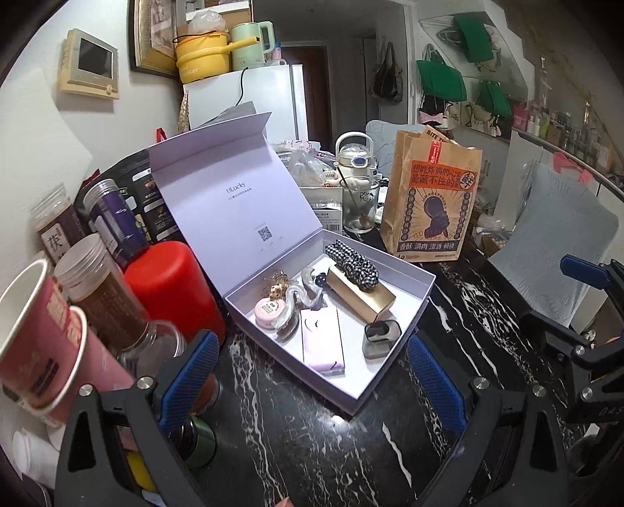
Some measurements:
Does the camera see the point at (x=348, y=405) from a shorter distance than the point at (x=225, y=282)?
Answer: Yes
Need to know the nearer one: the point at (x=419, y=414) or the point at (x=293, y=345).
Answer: The point at (x=419, y=414)
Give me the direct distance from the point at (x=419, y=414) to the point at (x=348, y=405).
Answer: About 3.7 in
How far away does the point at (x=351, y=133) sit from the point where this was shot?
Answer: About 19.9 in
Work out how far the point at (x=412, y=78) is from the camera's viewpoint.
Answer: About 53.6 in
